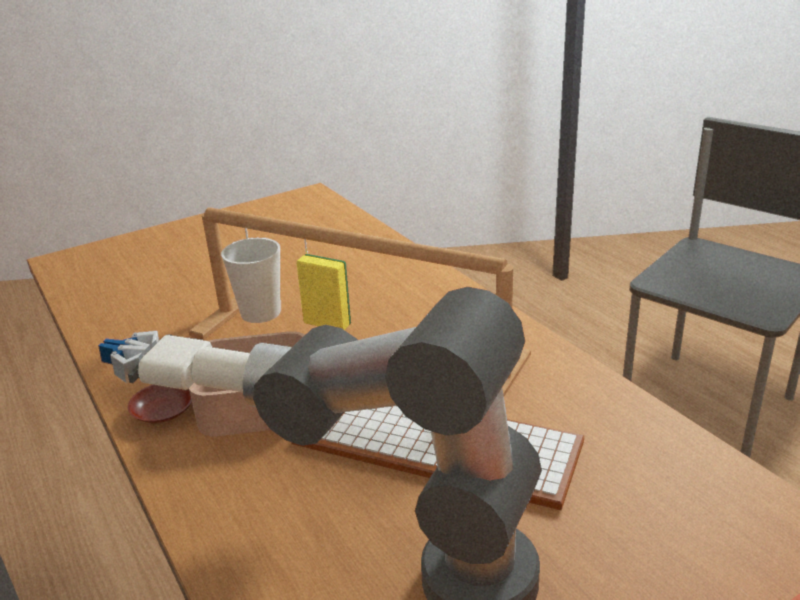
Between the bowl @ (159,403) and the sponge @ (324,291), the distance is 28.6 cm.
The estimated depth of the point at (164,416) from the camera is 111.4 cm.
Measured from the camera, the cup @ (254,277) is 119.2 cm away.
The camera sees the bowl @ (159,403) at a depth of 114.1 cm.
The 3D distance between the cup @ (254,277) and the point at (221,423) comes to 23.6 cm.
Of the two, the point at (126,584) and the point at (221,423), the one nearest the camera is the point at (221,423).
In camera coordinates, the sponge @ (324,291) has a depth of 119.3 cm.
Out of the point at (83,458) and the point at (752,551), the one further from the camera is the point at (83,458).
